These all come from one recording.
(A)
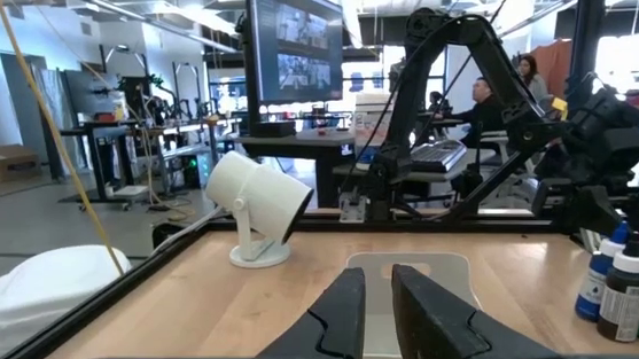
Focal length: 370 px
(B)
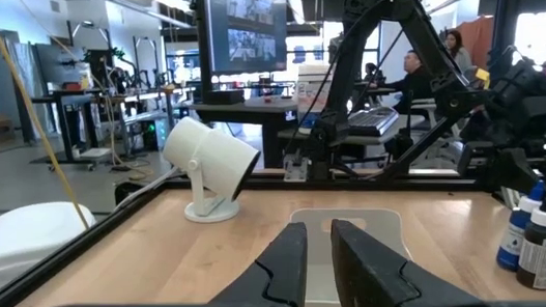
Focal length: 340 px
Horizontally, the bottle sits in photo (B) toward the right.
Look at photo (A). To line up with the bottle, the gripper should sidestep right.
